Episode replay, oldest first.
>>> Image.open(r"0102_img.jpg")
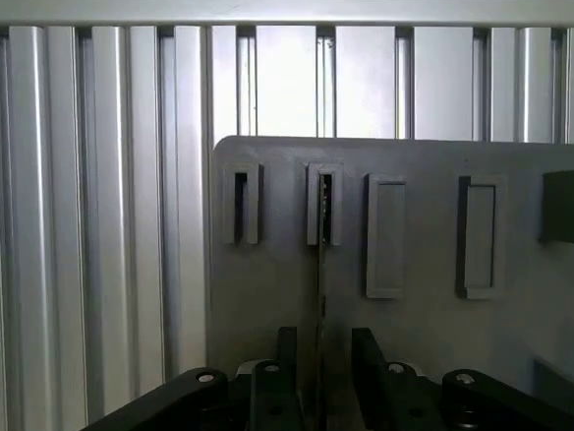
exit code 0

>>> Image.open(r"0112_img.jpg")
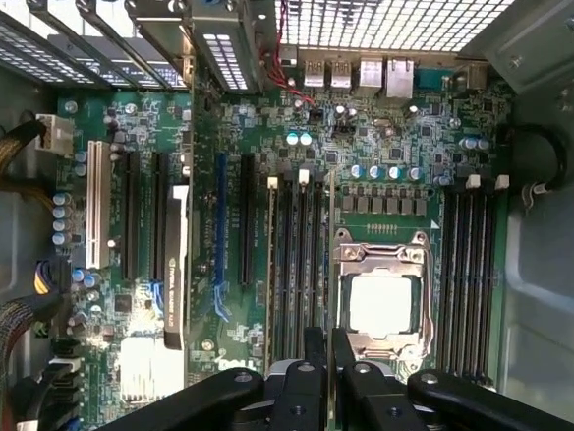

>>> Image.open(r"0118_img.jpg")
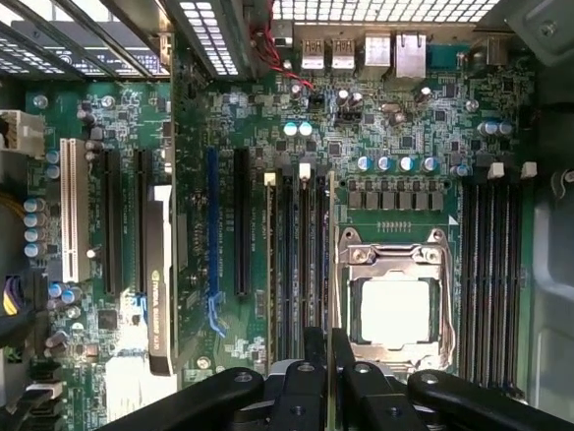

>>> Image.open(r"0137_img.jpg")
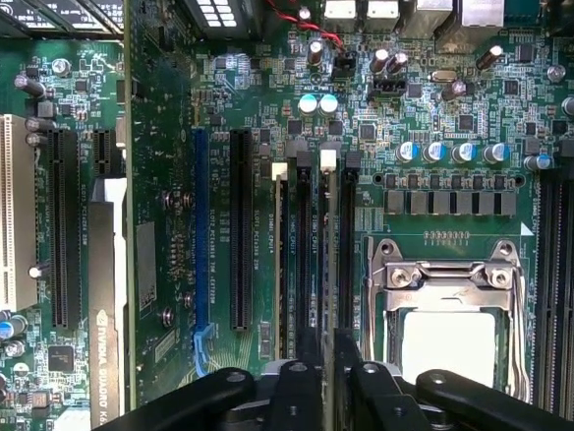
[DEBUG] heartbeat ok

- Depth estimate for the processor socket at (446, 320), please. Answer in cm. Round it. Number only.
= 17
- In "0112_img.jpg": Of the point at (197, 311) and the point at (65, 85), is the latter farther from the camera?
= yep
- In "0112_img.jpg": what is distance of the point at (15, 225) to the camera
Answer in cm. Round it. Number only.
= 25
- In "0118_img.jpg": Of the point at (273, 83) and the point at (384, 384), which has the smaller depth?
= point at (384, 384)
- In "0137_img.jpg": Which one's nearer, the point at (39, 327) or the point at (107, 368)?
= point at (107, 368)
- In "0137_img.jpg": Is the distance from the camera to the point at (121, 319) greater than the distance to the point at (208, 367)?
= nope
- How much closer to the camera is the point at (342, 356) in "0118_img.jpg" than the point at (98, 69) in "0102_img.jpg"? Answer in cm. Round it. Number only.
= 7
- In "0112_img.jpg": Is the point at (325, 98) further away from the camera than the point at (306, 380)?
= yep
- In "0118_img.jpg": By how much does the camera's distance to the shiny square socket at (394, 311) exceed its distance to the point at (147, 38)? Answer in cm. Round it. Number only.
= 6
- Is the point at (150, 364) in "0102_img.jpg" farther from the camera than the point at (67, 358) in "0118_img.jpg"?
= nope
